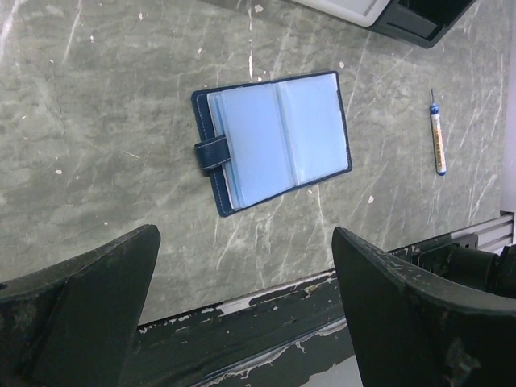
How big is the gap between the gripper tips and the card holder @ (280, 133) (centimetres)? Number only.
15.1

